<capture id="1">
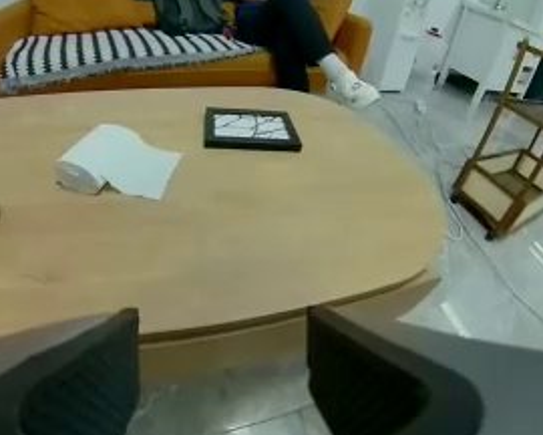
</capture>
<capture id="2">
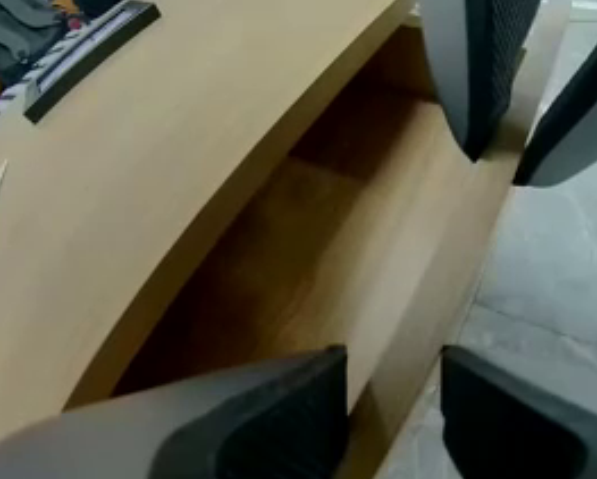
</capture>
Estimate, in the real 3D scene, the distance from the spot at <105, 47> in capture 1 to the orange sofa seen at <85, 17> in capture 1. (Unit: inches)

A string stretched from the spot at <105, 47> in capture 1 to the orange sofa seen at <85, 17> in capture 1 would measure 12.1 in.

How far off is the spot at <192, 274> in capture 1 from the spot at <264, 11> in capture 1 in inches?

Between the spot at <264, 11> in capture 1 and the spot at <192, 274> in capture 1, the distance is 46.3 in.

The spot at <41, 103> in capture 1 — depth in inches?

The z-distance from the camera to the spot at <41, 103> in capture 1 is 17.3 in.

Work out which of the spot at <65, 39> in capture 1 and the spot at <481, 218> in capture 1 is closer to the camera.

Looking at the spot at <65, 39> in capture 1 and the spot at <481, 218> in capture 1, the camera sits closer to the spot at <65, 39> in capture 1.

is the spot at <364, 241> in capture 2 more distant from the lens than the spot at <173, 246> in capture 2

Yes.

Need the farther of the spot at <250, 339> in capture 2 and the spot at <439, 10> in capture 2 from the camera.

Between the spot at <250, 339> in capture 2 and the spot at <439, 10> in capture 2, the object deeper in the scene is the spot at <250, 339> in capture 2.

